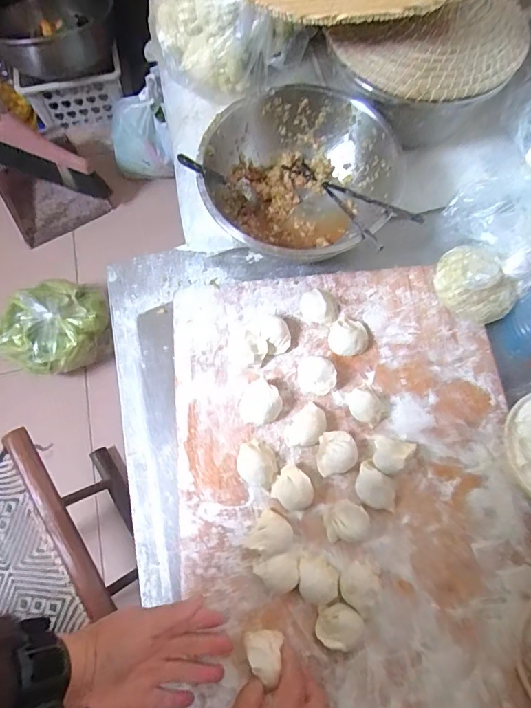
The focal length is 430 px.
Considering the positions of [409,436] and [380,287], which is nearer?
[409,436]

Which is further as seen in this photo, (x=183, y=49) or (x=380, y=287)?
(x=183, y=49)

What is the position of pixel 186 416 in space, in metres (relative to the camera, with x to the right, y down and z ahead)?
(-0.093, 0.073, 0.509)

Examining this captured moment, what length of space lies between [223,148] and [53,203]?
31.41 inches

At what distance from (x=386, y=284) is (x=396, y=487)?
0.251 m

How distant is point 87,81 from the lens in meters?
1.103

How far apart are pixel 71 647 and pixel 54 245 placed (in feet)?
3.369

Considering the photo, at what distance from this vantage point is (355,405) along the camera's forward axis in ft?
1.662

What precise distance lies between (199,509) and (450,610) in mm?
276

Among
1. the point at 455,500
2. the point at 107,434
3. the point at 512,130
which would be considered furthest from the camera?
the point at 107,434

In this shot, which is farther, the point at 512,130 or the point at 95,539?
the point at 95,539

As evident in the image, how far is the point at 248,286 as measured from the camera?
0.567 m

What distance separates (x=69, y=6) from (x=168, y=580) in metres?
1.328

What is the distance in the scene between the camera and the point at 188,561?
460 millimetres

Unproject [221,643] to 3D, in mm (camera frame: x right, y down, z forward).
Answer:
(-42, 280, 419)

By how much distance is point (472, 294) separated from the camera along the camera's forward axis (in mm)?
501

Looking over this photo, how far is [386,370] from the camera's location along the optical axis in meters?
0.525

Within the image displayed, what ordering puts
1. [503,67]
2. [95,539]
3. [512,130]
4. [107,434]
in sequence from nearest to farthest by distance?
[503,67]
[512,130]
[95,539]
[107,434]

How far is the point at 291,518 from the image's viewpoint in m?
0.476

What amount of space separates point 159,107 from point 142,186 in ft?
0.666

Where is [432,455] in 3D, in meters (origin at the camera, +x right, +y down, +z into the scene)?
(0.189, 0.115, 0.490)

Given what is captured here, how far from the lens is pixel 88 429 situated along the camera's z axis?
99.9 centimetres

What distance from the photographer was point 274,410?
1.641 ft
